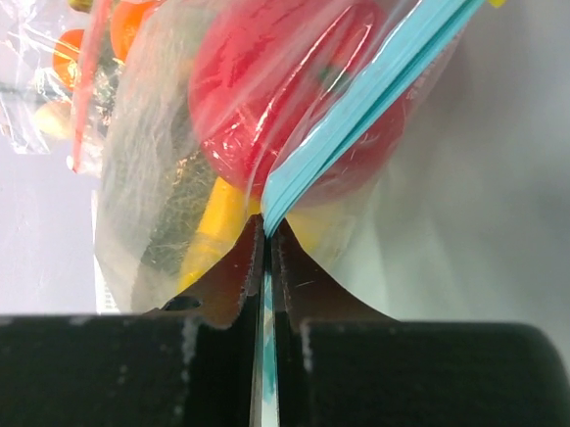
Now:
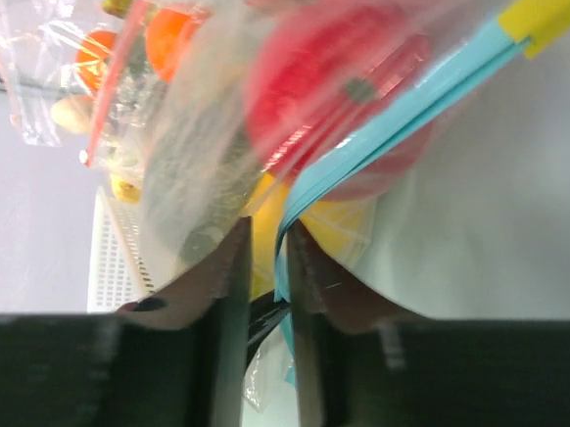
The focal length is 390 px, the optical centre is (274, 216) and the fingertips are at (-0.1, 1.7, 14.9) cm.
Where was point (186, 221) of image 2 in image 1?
[146, 229]
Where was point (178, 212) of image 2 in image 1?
[137, 218]
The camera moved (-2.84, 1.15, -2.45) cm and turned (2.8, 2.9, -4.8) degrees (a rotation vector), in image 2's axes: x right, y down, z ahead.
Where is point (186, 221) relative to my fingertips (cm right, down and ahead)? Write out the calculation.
Match in image 1: (146, 229)
Lens distortion: small
Corrected for the turn = (146, 229) rotated by (-2.8, -2.9, 4.8) degrees = (122, 237)
Shift in x = 122 - 186 = -64 px
Pixels from centre = 122 - 274 = -152 px
Depth = (focal length × move right - pixels from centre × move ahead) / shift = (390 × (-2.84) - (-152) × (-2.45)) / (-64) = (-1107.6 - 372.4) / (-64) = -1480 / (-64) = 23.1 cm
Right of the camera = (x - centre x) × depth / focal length = (186 - 274) × 23.1 / 390 = -5.2 cm
Down from the camera = (y - centre y) × depth / focal length = (221 - 216) × 23.1 / 390 = 0.3 cm
From the fingertips = (right, down, depth) - fingertips = (-5.2, 0.3, 23.1) - (-0.1, 1.7, 14.9) = (-5.1, -1.4, 8.2) cm
Between the fingers? no
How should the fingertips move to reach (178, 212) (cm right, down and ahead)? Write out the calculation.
Match in image 1: (137, 218)
Lens distortion: small
Corrected for the turn = (137, 218) rotated by (-2.8, -2.9, 4.8) degrees = (114, 225)
Shift in x = 114 - 178 = -64 px
Pixels from centre = 114 - 274 = -160 px
Depth = (focal length × move right - pixels from centre × move ahead) / shift = (390 × (-2.84) - (-160) × (-2.45)) / (-64) = (-1107.6 - 392) / (-64) = -1499.6 / (-64) = 23.4 cm
Right of the camera = (x - centre x) × depth / focal length = (178 - 274) × 23.4 / 390 = -5.8 cm
Down from the camera = (y - centre y) × depth / focal length = (212 - 216) × 23.4 / 390 = -0.2 cm
From the fingertips = (right, down, depth) - fingertips = (-5.8, -0.2, 23.4) - (-0.1, 1.7, 14.9) = (-5.7, -1.9, 8.5) cm
Between the fingers? no
